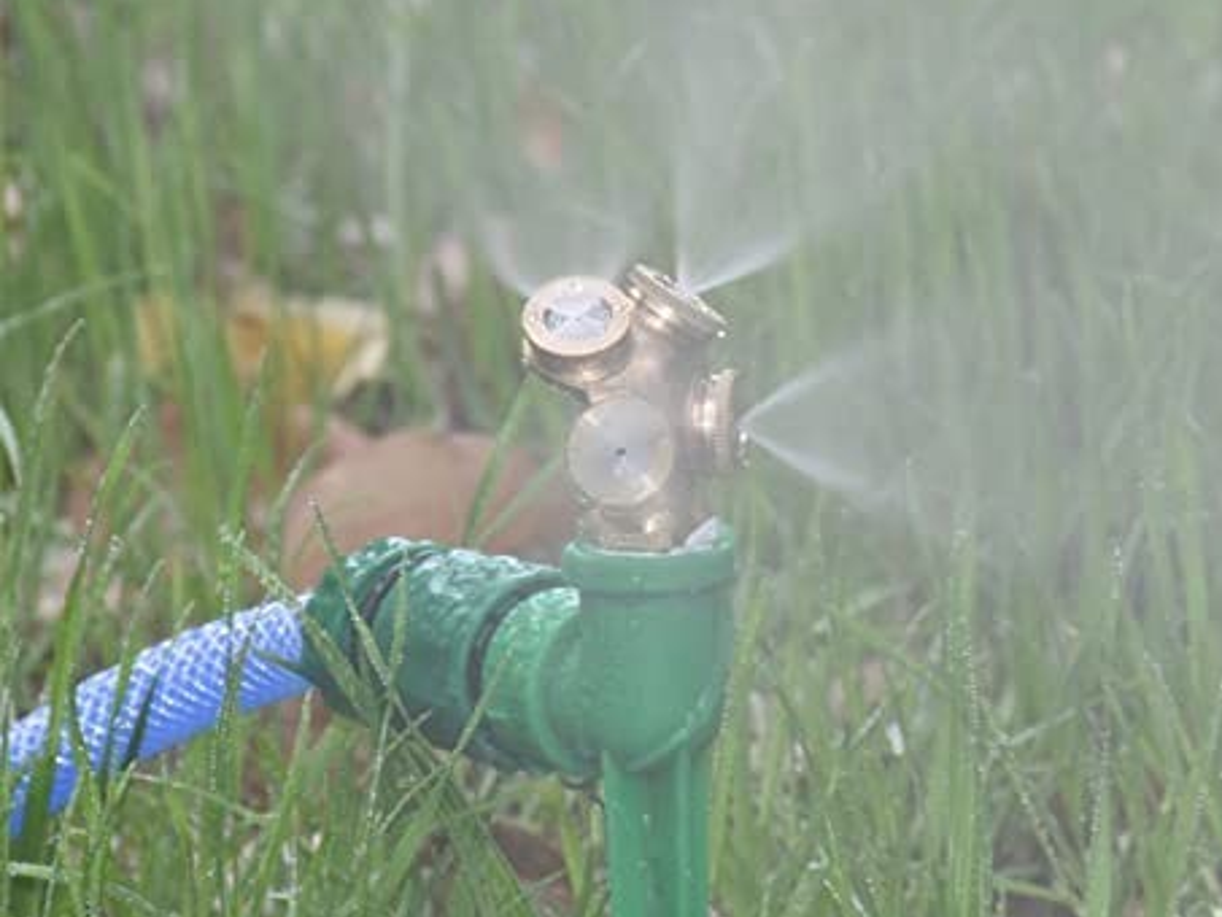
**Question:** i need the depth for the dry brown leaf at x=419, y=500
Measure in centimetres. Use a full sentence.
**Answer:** Measured from the camera, the dry brown leaf at x=419, y=500 is 83.3 centimetres away.

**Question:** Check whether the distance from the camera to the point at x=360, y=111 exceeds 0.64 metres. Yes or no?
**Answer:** yes

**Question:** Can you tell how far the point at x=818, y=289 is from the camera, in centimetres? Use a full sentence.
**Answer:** In this image, the depth of the point at x=818, y=289 is roughly 90.5 centimetres.

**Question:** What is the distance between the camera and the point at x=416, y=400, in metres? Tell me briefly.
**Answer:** The point at x=416, y=400 is at a depth of 0.969 metres.

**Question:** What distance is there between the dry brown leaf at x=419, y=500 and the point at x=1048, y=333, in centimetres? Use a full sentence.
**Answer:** The dry brown leaf at x=419, y=500 and the point at x=1048, y=333 sit about 13.6 centimetres from each other.

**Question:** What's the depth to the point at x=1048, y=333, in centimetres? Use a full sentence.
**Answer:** In camera coordinates, the point at x=1048, y=333 has a depth of 86.7 centimetres.

